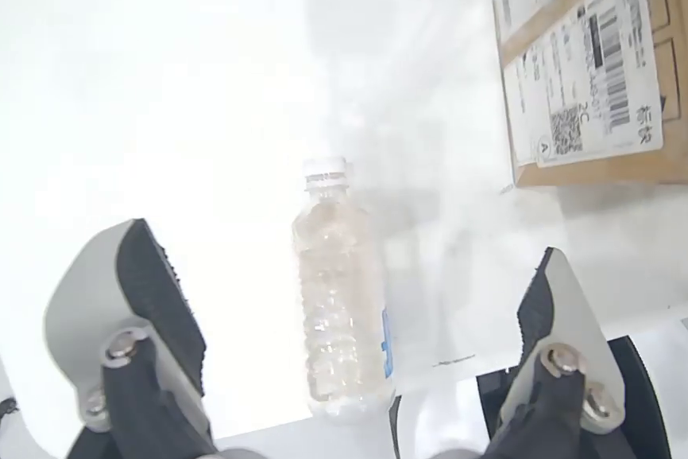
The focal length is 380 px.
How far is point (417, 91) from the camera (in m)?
0.295
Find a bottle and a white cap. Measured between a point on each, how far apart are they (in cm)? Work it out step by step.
Bottle: pixel (349, 364), depth: about 24.9 cm
White cap: pixel (324, 172), depth: about 24.8 cm
Gap in the image plane: about 12.7 cm
Depth gap = 24.9 - 24.8 = 0.1 cm
Straight-line distance = sqrt(gap in the image plane^2 + depth gap^2) = sqrt(12.7^2 + 0.1^2) = 12.7 cm
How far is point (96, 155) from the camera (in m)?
0.284
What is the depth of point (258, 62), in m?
0.285
